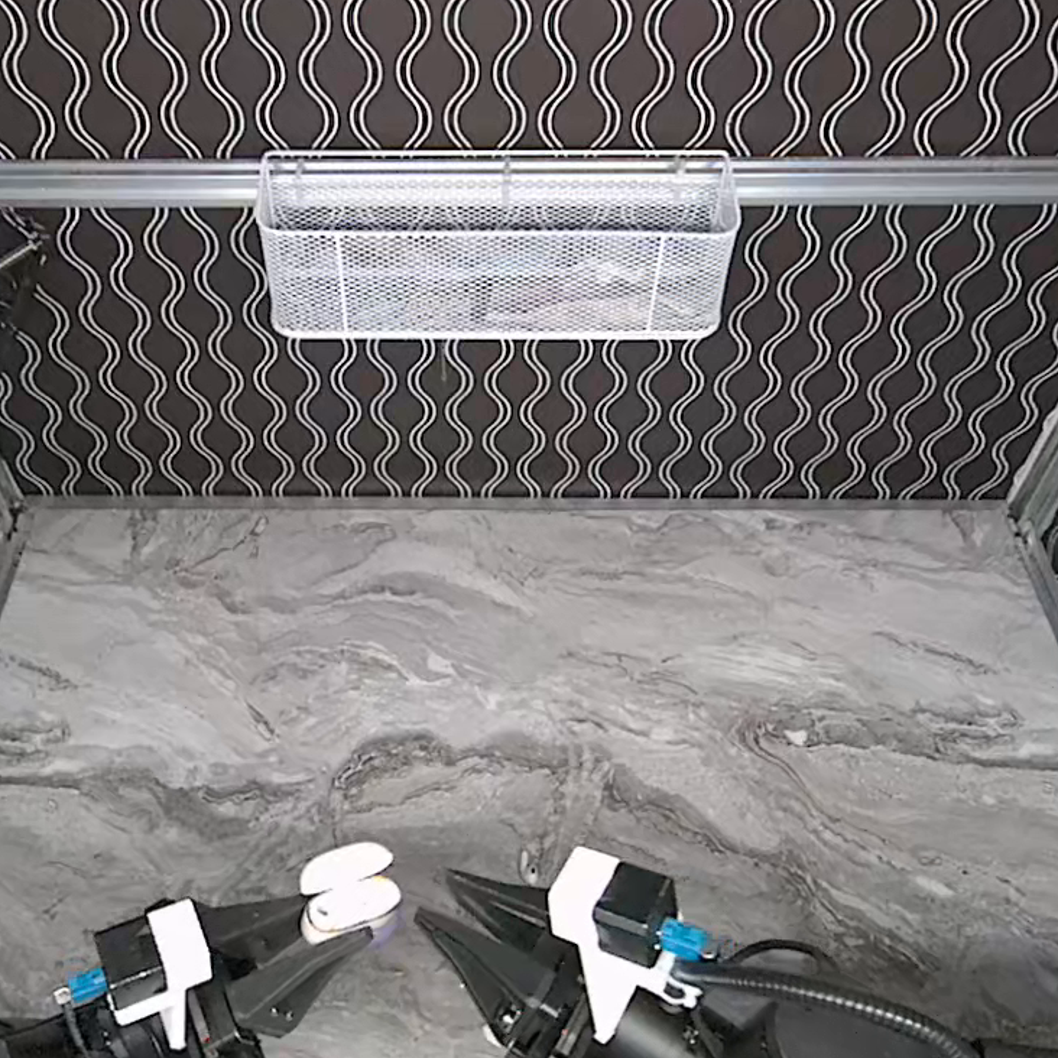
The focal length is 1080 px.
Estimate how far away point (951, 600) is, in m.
1.15
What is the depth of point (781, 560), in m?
1.18
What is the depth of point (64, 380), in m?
1.14
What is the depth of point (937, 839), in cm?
97.5
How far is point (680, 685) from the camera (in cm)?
107.7
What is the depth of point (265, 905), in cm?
57.6
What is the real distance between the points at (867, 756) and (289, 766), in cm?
54.9
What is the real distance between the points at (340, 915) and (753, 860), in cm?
51.0
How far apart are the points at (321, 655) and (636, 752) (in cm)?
33.0
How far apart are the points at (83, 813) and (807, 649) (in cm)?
72.8
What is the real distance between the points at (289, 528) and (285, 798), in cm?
34.2
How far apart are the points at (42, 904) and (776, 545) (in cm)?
82.5
